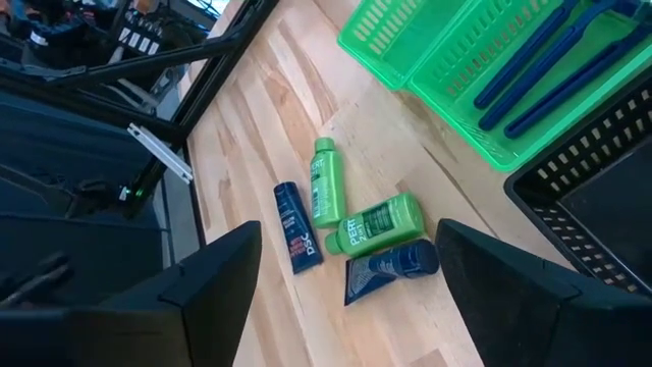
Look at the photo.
Which direction of camera yaw, right or left, would take the black basket at <581, 189> farther from the middle of the image?
=> left
Which image half, right or left, should the arm drop a lid in so it shares a side with the part of the black basket at <581, 189>?
=> right
